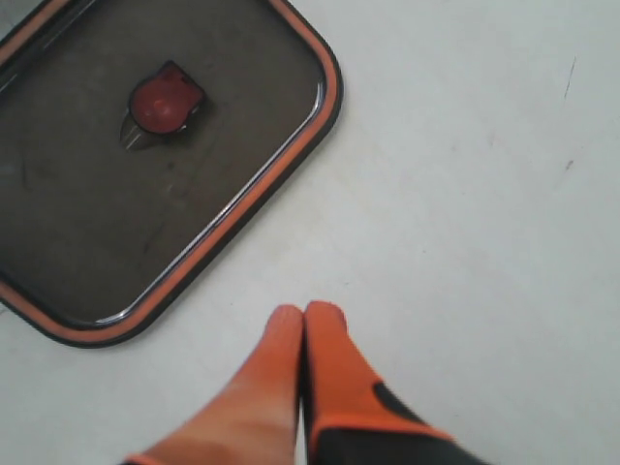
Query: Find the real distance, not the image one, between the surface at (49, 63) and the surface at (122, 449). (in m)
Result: The distance is about 0.216 meters.
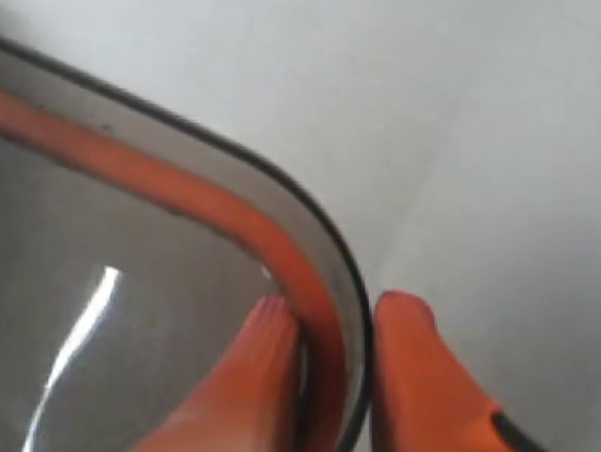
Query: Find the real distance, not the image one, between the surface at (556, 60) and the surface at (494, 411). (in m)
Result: The distance is about 0.134 meters.
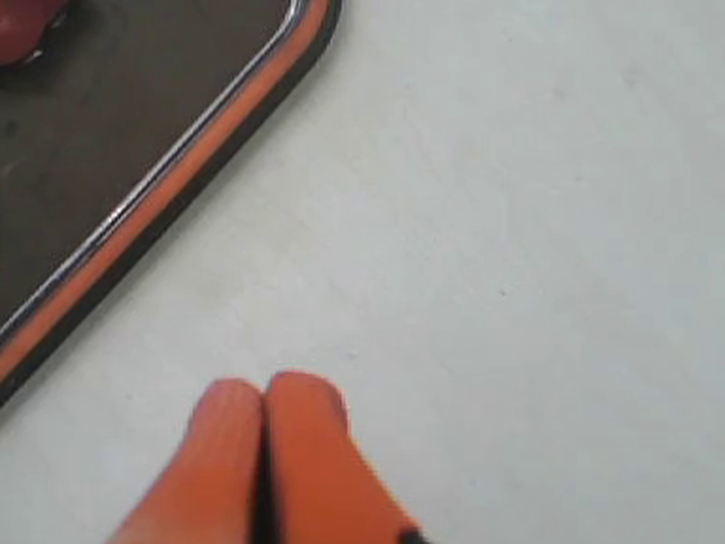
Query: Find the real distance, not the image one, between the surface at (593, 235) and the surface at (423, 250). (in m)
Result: The distance is about 0.059 meters.
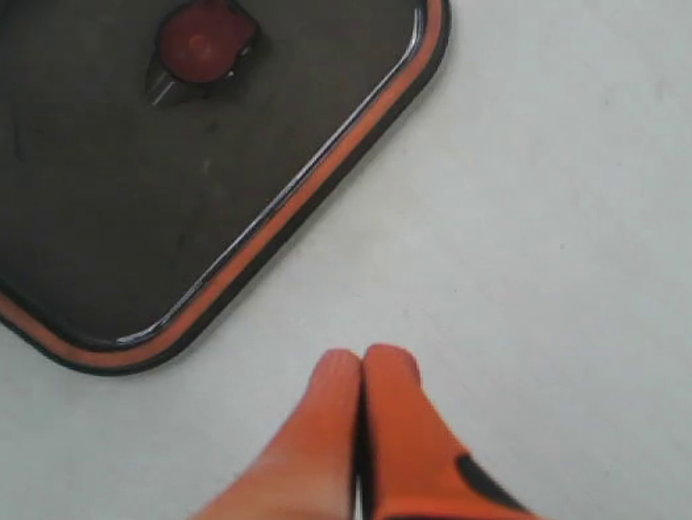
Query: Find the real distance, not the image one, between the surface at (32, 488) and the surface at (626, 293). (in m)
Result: The distance is about 0.269 meters.
